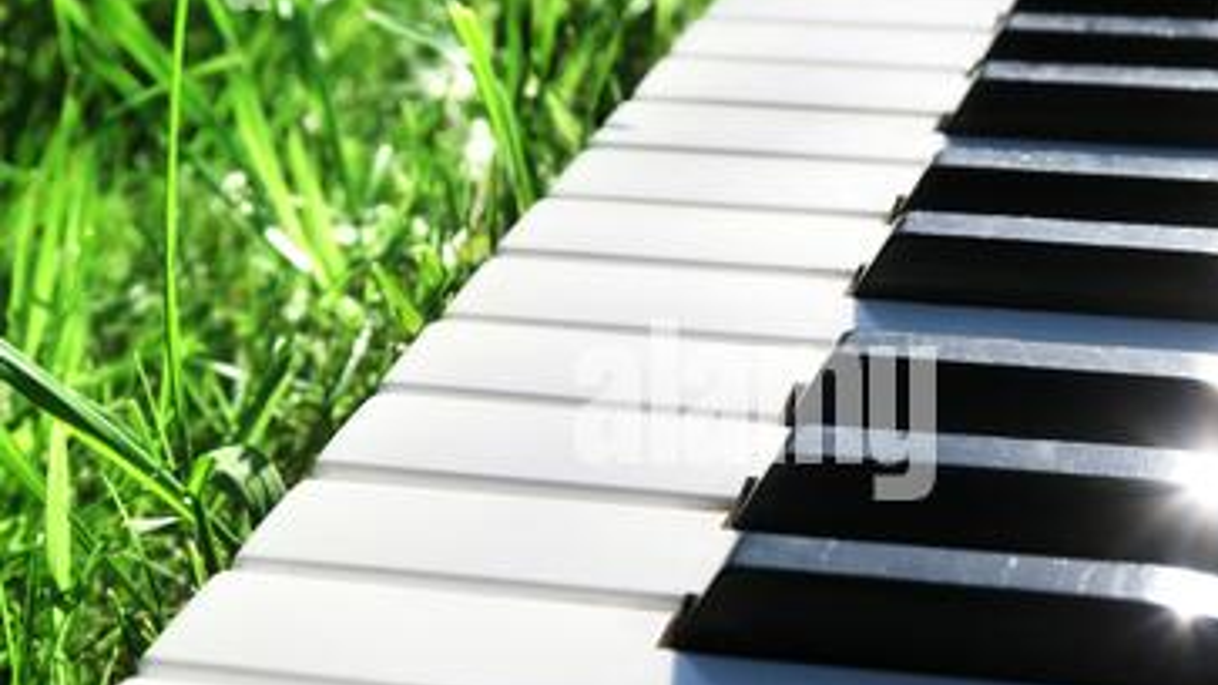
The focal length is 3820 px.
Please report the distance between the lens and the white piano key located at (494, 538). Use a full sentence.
Seen from the camera, the white piano key located at (494, 538) lies at a depth of 15.4 inches.
